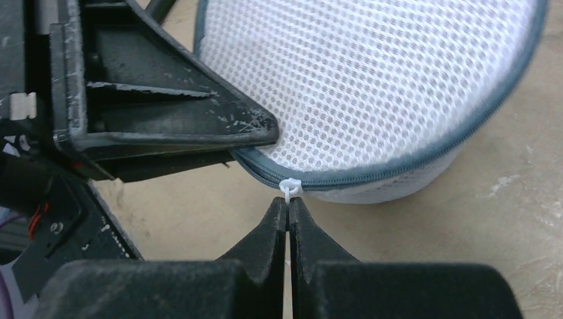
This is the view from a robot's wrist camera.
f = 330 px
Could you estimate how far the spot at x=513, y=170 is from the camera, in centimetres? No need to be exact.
about 21 centimetres
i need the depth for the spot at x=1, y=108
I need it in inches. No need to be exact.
about 4 inches
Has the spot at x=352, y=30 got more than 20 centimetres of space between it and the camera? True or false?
false
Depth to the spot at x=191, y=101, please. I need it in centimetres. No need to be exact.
about 14 centimetres
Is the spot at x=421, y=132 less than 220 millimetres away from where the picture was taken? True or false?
true
